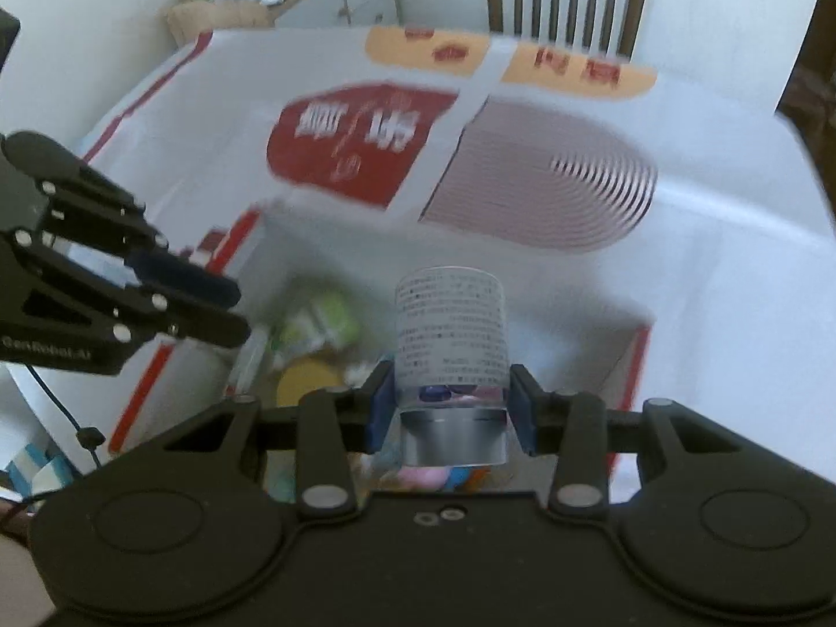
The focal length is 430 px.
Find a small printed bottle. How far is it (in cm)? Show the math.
Position in the image: (448, 334)
Opposite edges: (452, 266), (452, 466)
Span in the image = 466 - 266 = 200 px
True span ~ 6.2 cm
Depth = focal length * true span / span in the image = 430 * 6.2 / 200 = 13.3 cm
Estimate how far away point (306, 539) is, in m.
0.047
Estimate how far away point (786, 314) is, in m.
0.326
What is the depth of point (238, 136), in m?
0.515
